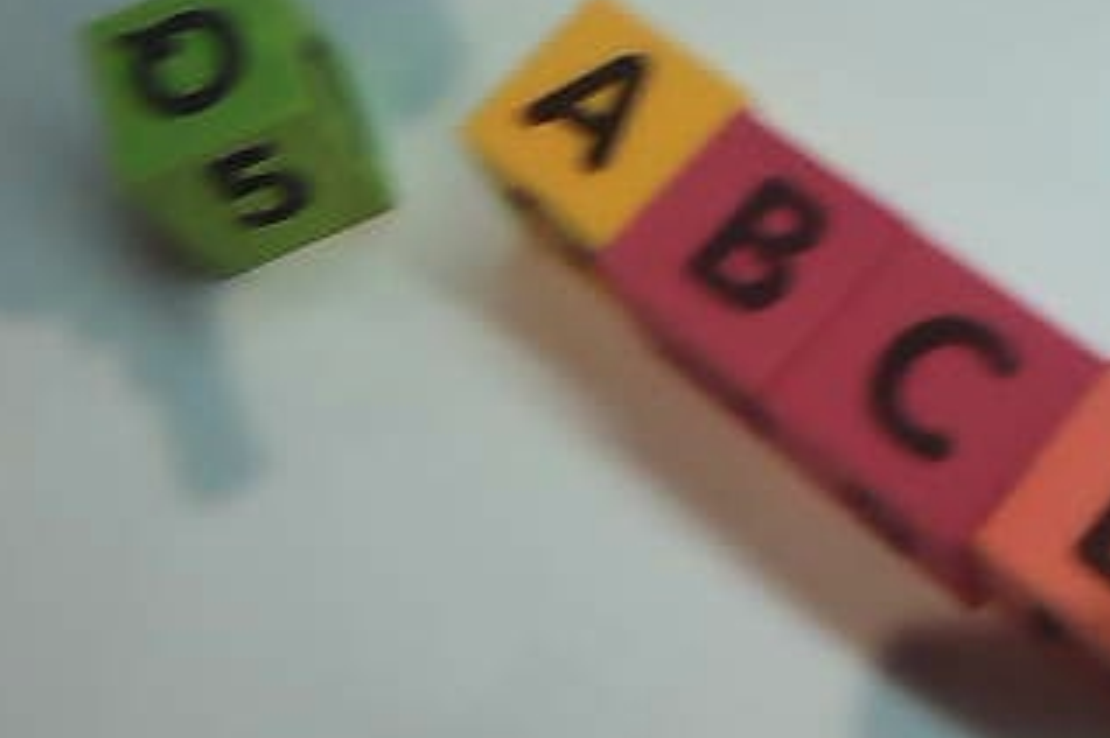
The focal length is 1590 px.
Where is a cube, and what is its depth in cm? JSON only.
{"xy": [604, 113], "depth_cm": 35.9}
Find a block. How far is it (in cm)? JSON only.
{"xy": [229, 110], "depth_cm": 37.9}
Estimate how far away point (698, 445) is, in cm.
37.6
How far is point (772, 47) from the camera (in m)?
0.420
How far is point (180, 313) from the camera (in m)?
0.418
